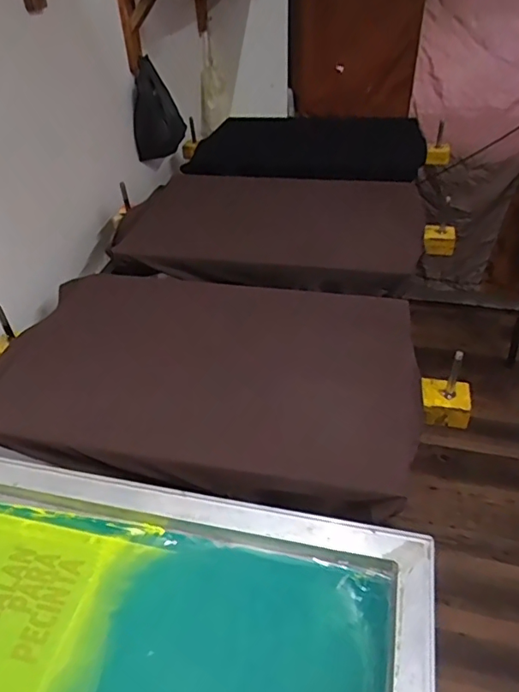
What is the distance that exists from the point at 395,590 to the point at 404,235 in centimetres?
101.5

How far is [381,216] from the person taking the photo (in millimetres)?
1281

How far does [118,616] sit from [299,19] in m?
1.775

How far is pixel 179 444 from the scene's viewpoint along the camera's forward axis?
0.684 m

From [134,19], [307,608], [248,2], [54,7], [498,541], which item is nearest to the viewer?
[307,608]

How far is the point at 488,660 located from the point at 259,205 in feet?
4.203

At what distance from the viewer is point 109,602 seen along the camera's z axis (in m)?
0.536

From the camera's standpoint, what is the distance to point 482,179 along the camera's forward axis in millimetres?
1710

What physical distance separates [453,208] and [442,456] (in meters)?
0.839

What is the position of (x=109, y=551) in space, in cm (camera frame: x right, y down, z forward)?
(-16.6, 22.6, 57.7)

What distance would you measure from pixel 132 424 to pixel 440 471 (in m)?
1.242

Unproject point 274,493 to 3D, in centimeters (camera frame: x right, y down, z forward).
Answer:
(1.9, 18.7, 66.2)

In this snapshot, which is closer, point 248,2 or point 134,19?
point 134,19

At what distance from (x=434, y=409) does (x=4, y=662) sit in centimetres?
59.6

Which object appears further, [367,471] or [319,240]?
[319,240]

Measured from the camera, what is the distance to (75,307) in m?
1.006

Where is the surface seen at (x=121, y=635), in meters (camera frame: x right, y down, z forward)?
(-0.136, 0.284, 0.513)

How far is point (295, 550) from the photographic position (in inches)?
21.76

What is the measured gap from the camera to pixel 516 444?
173.3 centimetres

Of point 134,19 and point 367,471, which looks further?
point 134,19

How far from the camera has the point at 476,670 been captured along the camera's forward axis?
48.26 inches

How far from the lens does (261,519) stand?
0.576 m

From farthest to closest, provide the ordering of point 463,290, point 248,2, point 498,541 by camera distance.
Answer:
point 463,290 → point 248,2 → point 498,541
